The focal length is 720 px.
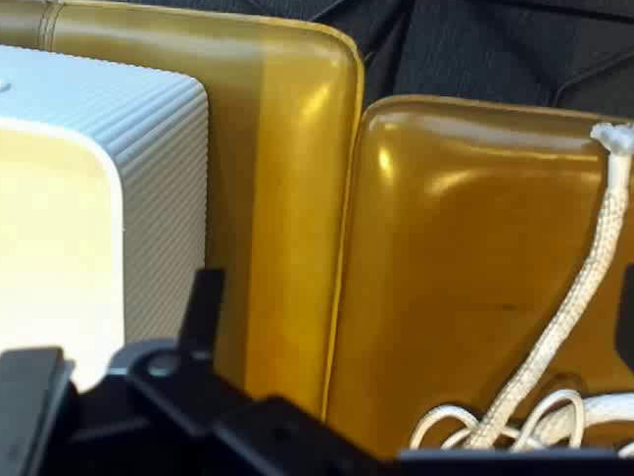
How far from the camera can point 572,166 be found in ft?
1.409

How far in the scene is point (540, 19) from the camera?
3.888ft

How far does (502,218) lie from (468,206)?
22 millimetres

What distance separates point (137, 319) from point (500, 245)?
229 millimetres

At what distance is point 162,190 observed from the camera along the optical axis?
38.7 centimetres

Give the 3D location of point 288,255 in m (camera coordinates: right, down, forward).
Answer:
(-0.020, 0.012, 0.490)

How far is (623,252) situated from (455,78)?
854 millimetres

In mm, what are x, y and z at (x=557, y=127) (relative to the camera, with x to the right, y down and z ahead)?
(144, -67, 436)

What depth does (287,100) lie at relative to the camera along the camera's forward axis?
1.458ft

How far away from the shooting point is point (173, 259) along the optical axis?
0.427 metres

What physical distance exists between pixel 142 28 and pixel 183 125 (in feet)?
0.294

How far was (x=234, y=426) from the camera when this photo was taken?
9.7 cm

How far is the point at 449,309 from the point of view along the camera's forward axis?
0.485 m

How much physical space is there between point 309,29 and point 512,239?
18.2cm

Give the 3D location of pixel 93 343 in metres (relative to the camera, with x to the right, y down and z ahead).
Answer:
(-0.174, 0.082, 0.558)

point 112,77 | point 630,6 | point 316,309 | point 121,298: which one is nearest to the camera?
point 121,298

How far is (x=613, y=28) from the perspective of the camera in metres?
1.168

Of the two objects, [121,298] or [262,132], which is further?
[262,132]

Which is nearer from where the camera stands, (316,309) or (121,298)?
(121,298)

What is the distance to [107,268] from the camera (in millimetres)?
527

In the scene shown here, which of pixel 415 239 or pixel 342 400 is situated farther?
pixel 342 400

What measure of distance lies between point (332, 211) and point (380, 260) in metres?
0.045

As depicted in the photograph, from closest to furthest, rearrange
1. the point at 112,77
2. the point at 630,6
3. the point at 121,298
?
the point at 121,298
the point at 112,77
the point at 630,6
